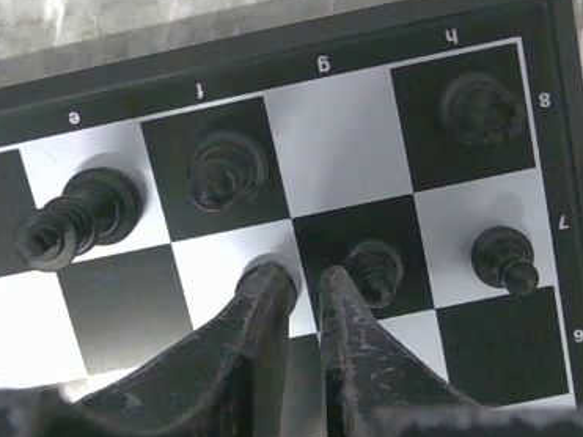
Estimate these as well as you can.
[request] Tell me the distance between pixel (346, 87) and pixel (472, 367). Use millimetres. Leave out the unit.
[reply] 81
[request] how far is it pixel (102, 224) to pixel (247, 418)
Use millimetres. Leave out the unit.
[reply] 88
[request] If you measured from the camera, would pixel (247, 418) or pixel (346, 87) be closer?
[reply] pixel (247, 418)
